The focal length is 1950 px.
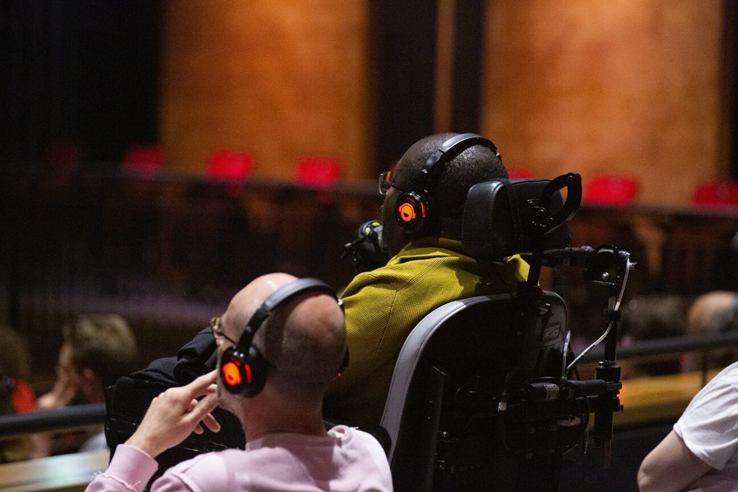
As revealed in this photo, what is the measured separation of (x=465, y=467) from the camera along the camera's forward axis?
3.90 meters

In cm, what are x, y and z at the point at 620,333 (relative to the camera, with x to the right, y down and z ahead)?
(120, 42, 930)

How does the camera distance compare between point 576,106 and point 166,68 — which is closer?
point 576,106

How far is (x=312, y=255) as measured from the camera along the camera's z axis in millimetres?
12234

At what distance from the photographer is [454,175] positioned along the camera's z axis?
4.11m

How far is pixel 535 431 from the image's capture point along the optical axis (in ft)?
13.2

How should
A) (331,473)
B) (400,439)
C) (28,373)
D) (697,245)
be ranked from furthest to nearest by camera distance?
(697,245), (28,373), (400,439), (331,473)

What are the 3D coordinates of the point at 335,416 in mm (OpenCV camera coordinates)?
(-68, 348, 3973)

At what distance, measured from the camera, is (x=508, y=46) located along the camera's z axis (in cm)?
1412

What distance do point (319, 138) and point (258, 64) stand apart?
4.05ft

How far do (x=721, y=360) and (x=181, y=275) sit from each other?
563 centimetres

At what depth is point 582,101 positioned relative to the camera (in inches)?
543

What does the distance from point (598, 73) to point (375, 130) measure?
7.33ft

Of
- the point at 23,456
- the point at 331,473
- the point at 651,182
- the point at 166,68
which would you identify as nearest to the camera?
the point at 331,473

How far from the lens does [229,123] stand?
17.7m

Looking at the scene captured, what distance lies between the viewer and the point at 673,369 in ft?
27.6

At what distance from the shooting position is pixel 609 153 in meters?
13.7

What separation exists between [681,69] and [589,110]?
2.71 feet

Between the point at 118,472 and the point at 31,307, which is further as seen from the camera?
the point at 31,307

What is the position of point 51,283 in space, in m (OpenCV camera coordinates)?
(-2.28, 0.27, 14.03)

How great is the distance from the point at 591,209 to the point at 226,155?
5.89m

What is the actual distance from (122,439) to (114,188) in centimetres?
1061

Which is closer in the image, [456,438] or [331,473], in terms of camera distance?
[331,473]
